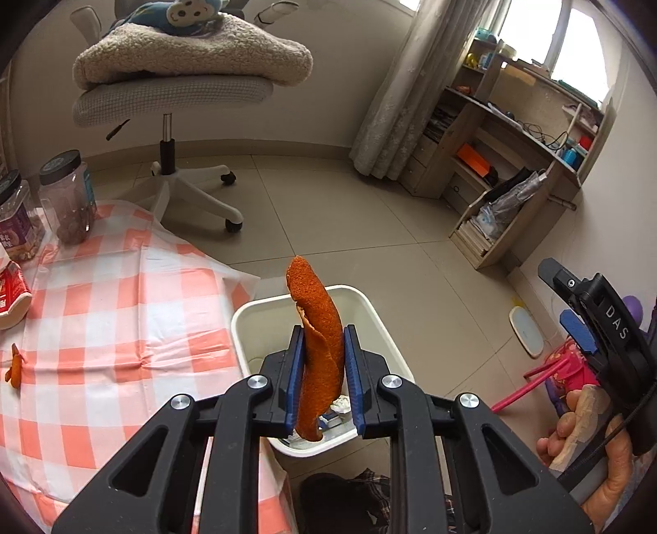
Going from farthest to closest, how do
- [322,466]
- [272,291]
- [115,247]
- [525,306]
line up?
[525,306] → [272,291] → [322,466] → [115,247]

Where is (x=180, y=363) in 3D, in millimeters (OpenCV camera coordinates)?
(-178, 114, 266)

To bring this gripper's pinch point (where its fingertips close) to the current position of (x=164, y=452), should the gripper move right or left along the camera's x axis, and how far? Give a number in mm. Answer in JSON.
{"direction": "left", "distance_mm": 40}

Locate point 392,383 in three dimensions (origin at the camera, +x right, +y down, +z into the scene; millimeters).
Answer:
(23, 37, 76)

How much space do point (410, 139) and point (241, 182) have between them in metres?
0.92

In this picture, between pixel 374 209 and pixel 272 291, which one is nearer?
pixel 272 291

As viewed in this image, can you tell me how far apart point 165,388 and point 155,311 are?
0.366ft

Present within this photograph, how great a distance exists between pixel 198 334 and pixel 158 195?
1.900 feet

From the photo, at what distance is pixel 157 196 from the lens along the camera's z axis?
0.64 m

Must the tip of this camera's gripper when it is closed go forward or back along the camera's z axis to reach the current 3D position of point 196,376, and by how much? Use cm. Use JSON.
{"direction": "forward", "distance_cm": 13.3}

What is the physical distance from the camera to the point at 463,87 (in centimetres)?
111.4

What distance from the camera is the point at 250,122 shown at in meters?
1.10

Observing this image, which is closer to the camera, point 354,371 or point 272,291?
point 354,371

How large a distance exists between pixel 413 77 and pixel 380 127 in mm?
335

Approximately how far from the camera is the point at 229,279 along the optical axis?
1.310ft

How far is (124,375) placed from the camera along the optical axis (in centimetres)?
22.4

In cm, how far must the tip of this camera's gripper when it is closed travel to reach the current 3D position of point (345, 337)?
2.1

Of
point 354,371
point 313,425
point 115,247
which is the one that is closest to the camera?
point 354,371

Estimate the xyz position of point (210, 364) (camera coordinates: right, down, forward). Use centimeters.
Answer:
(-14.1, 11.6, 27.9)

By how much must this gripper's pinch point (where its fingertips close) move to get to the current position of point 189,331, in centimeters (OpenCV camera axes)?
(-17.9, 4.5, 16.7)

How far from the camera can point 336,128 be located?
130.5cm

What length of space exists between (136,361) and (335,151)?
1.47 metres

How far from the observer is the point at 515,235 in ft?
3.35

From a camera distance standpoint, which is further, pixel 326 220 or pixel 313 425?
pixel 326 220

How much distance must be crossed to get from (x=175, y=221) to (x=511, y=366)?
1.39 metres

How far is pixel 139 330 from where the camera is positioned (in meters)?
0.27

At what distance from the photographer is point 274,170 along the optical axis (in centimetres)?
116.0
